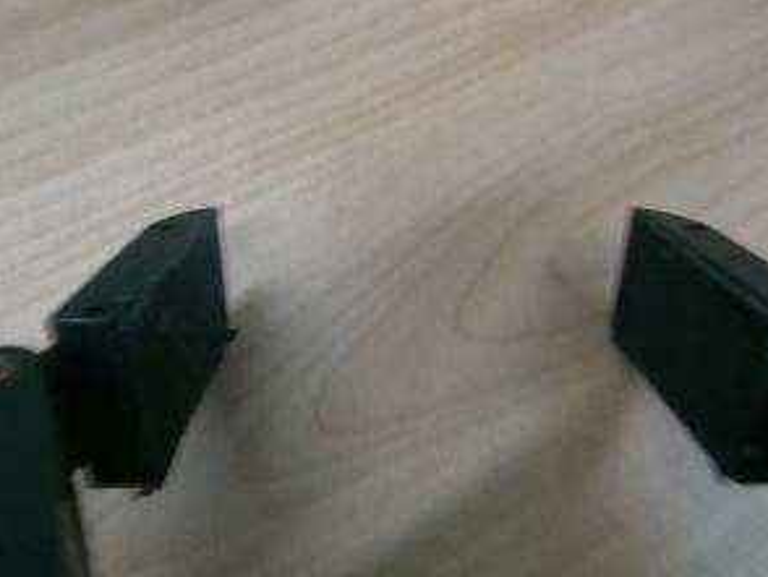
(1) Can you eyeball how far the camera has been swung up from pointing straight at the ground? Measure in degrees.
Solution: 22 deg
